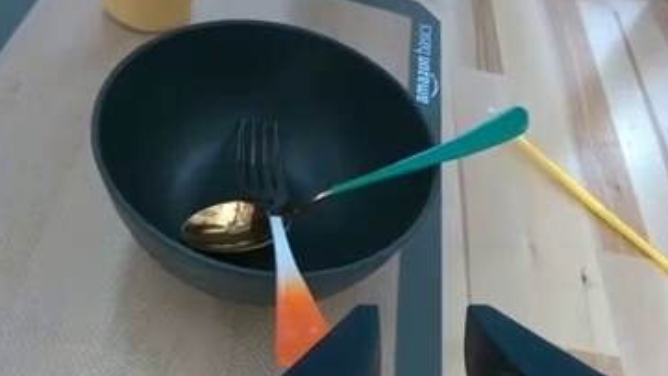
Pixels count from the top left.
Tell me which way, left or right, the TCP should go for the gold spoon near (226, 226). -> left
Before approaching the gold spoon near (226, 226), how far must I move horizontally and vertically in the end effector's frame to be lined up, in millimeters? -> left by 82, down by 42
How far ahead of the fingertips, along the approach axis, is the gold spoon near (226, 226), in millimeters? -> 179
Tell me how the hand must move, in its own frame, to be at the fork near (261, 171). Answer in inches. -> left by 2.7, down by 0.9, forward by 8.3
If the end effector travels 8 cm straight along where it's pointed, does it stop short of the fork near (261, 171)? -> yes
